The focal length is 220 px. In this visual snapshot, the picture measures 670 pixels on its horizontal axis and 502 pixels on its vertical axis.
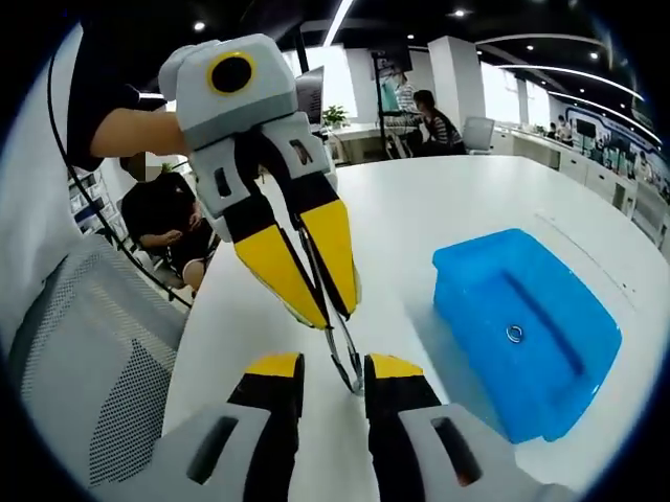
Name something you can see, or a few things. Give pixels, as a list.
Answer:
- tweezers (332, 307)

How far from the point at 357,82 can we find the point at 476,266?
4.447 m

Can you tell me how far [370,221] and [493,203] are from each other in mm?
245

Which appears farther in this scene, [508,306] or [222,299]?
[222,299]

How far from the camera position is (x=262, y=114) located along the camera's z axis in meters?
0.112

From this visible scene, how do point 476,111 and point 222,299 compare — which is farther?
point 476,111

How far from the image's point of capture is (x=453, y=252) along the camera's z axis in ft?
0.532

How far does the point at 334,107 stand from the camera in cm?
262.3

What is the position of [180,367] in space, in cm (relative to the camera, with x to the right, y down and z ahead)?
(-15.2, 11.0, 15.5)

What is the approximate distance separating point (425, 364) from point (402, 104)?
6.538ft

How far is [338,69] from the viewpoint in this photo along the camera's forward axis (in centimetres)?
301.8

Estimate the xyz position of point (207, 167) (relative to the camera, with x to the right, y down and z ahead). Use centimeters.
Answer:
(-7.3, -5.0, 10.4)

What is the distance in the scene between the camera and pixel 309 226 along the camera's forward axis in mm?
91

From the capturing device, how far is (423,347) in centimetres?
15.2

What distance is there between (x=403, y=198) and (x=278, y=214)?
9.18 inches

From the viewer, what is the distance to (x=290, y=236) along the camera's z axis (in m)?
0.326

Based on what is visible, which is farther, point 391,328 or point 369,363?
point 391,328

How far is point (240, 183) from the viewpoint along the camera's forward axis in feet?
0.326
